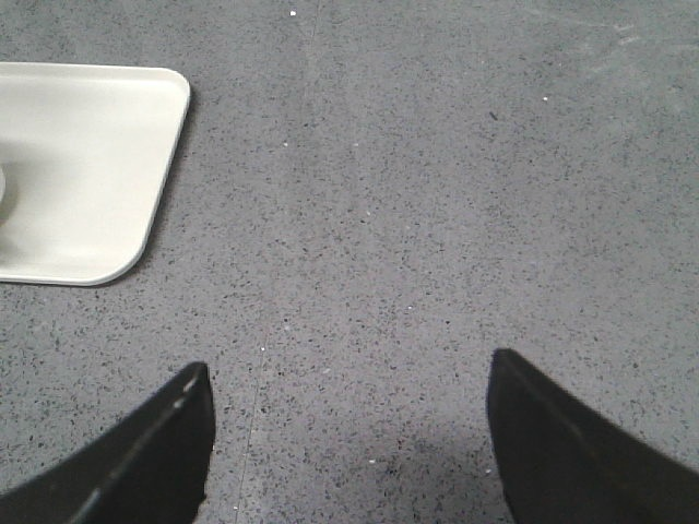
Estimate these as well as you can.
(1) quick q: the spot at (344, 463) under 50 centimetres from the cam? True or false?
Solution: true
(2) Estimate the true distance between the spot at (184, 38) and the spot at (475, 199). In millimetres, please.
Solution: 325
